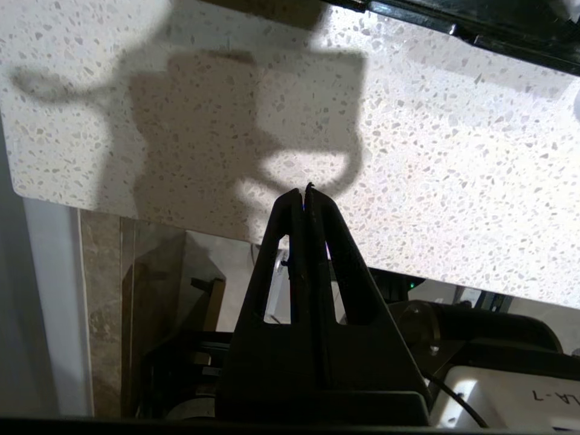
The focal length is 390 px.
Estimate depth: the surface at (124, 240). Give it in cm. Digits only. 59.7
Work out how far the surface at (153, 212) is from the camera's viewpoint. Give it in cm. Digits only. 26.1
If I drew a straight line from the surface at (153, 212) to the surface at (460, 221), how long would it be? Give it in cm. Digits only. 20.4
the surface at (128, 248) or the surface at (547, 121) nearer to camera surface at (547, 121)
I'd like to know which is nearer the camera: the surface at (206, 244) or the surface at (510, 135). surface at (510, 135)
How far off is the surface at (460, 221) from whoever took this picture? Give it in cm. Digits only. 26.2
